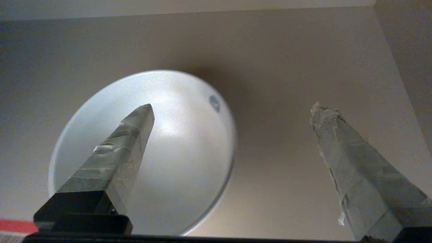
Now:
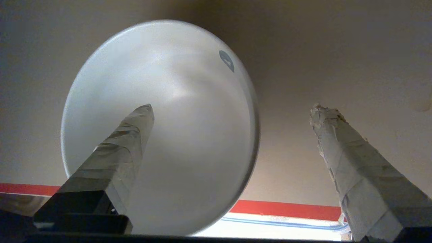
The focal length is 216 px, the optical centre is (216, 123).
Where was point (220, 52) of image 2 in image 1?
[210, 97]
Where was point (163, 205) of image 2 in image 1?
[138, 227]
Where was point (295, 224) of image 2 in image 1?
out of view
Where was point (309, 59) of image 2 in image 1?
[277, 119]
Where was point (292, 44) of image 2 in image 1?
[265, 107]
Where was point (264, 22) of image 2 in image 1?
[244, 89]
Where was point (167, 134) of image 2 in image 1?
[151, 168]
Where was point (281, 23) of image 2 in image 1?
[257, 92]
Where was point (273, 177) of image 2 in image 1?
[246, 217]
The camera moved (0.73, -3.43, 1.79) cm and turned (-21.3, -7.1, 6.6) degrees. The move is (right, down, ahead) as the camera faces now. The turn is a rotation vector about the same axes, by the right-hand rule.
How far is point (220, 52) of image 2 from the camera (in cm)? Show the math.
In image 1: (210, 97)
Lens distortion: small
Without the rotation = (210, 97) rotated by (21.3, 7.1, -6.6) degrees = (230, 7)
Parallax in y = 7 − 52 = -45 px
Pixels from centre = 7 − 123 = -116 px
Depth = (focal length × move down − pixels from centre × move ahead) ÷ parallax = (216 × (-3.43) − (-116) × 1.79) ÷ (-45) = (-740.88 − (-207.64)) ÷ (-45) = -533.24 ÷ (-45) = 11.8 cm
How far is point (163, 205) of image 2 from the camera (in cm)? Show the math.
In image 1: (138, 227)
Lens distortion: small
Without the rotation = (138, 227) rotated by (21.3, 7.1, -6.6) degrees = (180, 144)
Parallax in y = 144 − 205 = -61 px
Pixels from centre = 144 − 123 = 21 px
Depth = (focal length × move down − pixels from centre × move ahead) ÷ parallax = (216 × (-3.43) − 21 × 1.79) ÷ (-61) = (-740.88 − 37.59) ÷ (-61) = -778.47 ÷ (-61) = 12.8 cm
